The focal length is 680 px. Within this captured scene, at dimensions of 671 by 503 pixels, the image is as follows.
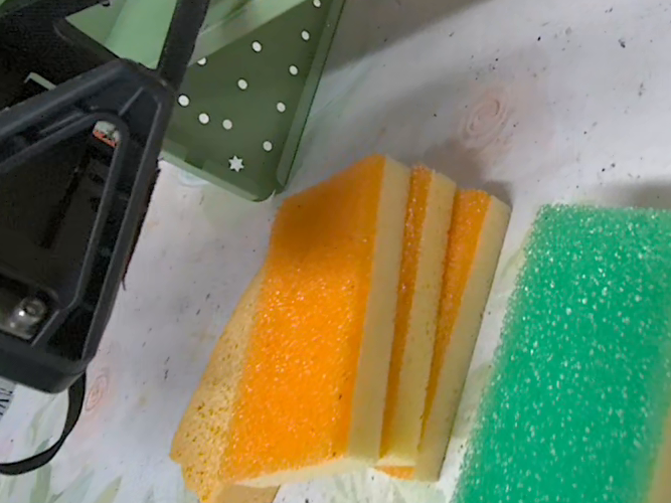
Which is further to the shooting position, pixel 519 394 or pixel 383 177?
pixel 383 177

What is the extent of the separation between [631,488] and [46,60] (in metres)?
0.25

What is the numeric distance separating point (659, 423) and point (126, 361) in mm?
472

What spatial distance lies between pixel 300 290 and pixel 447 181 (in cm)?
7.5

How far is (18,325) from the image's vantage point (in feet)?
0.71

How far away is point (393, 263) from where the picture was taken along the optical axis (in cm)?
28.6

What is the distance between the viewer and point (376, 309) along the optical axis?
0.28m

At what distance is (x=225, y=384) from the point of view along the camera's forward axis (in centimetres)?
38.9

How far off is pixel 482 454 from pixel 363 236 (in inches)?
3.84

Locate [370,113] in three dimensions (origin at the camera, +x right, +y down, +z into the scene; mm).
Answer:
(25, -83, 448)

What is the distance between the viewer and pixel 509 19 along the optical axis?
0.36 meters

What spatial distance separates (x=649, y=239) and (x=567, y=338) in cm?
3.9

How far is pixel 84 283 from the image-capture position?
0.22 m

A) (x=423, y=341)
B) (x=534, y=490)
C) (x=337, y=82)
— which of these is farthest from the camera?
(x=337, y=82)

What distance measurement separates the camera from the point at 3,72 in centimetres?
28.2

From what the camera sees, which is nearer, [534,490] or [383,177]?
[534,490]

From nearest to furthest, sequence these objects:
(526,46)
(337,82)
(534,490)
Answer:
(534,490), (526,46), (337,82)

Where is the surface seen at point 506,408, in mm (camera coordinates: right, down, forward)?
(56, 48, 221)

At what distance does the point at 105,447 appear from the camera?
0.56m

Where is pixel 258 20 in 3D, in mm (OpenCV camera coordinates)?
(-30, -91, 303)

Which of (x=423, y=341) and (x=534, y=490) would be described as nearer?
(x=534, y=490)

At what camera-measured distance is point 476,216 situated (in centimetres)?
30.3
